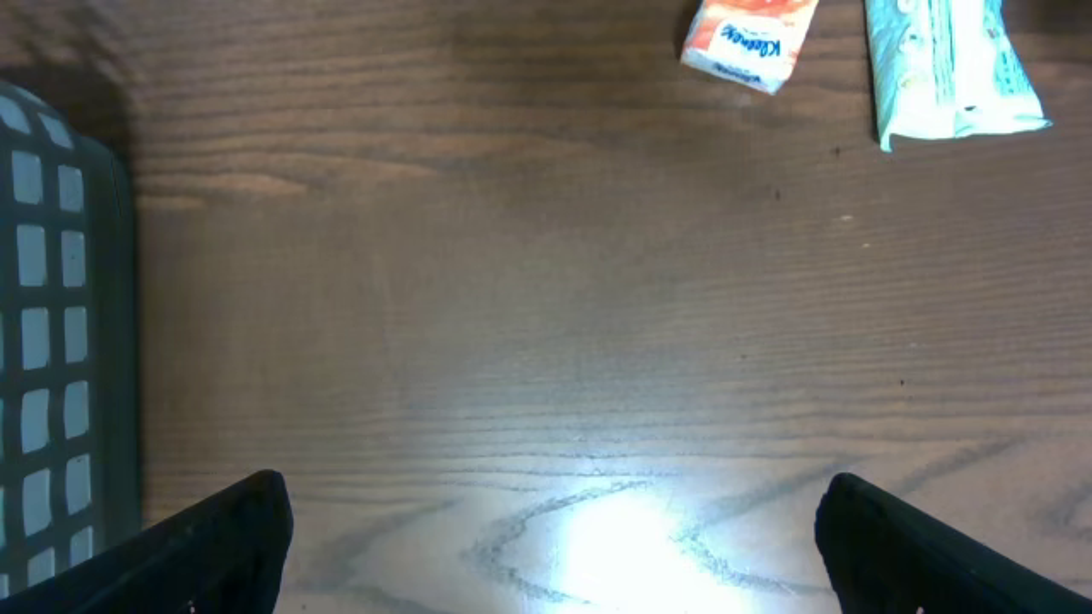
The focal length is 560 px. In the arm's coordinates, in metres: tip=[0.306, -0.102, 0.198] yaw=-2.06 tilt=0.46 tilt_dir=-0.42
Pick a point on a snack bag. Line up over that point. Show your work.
Snack bag: pixel (744, 40)
Where the gripper would land: (563, 370)
Offset right in the image ≈ 0.087 m
Offset up in the image ≈ 0.165 m
Image right, in the arm's axes = (cos(yaw), sin(yaw)) = (cos(-2.06), sin(-2.06)) = (-0.470, -0.883)
Image up, in the arm's axes = (-sin(yaw), cos(yaw)) = (0.883, -0.470)
Move = offset right * image right + offset up * image up = 0.087 * (-0.470, -0.883) + 0.165 * (0.883, -0.470) = (0.105, -0.154) m
New position = tip + move = (0.306, -0.102) + (0.105, -0.154) = (0.411, -0.256) m
Distance to move = sqrt(0.105^2 + (-0.154)^2) = 0.186 m
Lined up already (within 0.02 m)? 0.186 >= 0.02, so no
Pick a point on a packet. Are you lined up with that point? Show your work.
Packet: pixel (952, 86)
Where the gripper would land: (563, 370)
Offset right in the image ≈ 0.191 m
Offset up in the image ≈ 0.146 m
Image right, in the arm's axes = (cos(yaw), sin(yaw)) = (cos(-2.06), sin(-2.06)) = (-0.470, -0.883)
Image up, in the arm's axes = (-sin(yaw), cos(yaw)) = (0.883, -0.470)
Move = offset right * image right + offset up * image up = 0.191 * (-0.470, -0.883) + 0.146 * (0.883, -0.470) = (0.039, -0.237) m
New position = tip + move = (0.306, -0.102) + (0.039, -0.237) = (0.345, -0.339) m
Distance to move = sqrt(0.039^2 + (-0.237)^2) = 0.240 m
Lined up (within 0.02 m)? 0.240 >= 0.02, so no
